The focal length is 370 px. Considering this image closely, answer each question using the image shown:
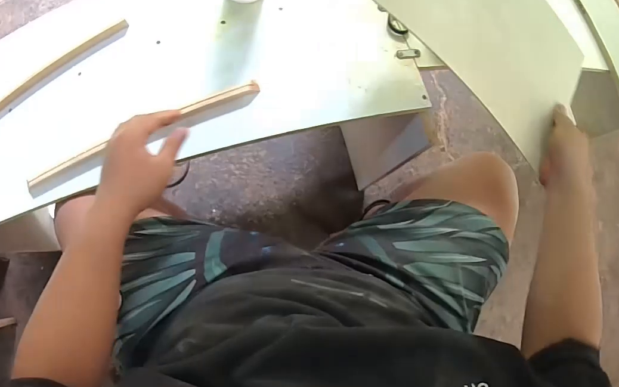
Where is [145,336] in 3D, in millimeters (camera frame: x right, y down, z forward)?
(-198, 174, 392)

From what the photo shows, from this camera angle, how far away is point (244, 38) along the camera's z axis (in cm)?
55.3

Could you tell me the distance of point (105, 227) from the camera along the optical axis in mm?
360

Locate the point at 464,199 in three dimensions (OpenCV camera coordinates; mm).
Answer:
(233, 1, 515)

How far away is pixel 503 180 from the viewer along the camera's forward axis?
1.705ft

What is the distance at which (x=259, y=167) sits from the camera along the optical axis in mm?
1037

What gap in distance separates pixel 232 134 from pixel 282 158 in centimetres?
52.7

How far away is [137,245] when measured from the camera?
1.481 feet

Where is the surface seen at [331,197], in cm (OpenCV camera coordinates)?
(6.2, 1.0, 106.0)

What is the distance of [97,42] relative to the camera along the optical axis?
1.717ft

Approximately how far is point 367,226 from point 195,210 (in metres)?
0.630

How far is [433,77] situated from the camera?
1.139 meters

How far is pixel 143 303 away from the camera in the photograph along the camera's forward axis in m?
0.414

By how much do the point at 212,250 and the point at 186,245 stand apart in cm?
4.0

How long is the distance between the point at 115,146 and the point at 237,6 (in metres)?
0.334

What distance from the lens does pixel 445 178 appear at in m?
0.548

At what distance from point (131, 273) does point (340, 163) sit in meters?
0.743
